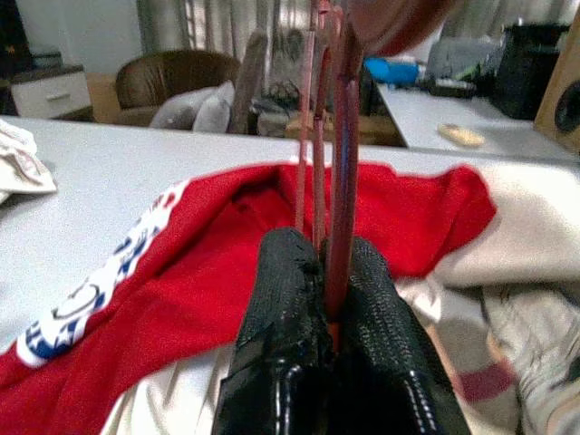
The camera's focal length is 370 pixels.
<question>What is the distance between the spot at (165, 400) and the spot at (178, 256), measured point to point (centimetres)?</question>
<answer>Estimated: 9.8 centimetres.</answer>
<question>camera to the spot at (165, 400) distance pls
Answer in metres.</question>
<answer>It's 0.194 metres away.</answer>
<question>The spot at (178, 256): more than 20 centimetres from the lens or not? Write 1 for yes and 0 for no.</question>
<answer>1</answer>
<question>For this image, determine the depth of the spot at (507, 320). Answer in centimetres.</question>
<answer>The camera is 29.4 centimetres from the spot at (507, 320).</answer>
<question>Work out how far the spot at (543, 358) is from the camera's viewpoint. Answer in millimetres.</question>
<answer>246 millimetres, roughly.</answer>
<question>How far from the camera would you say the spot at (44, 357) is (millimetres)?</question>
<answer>It's about 240 millimetres away.</answer>
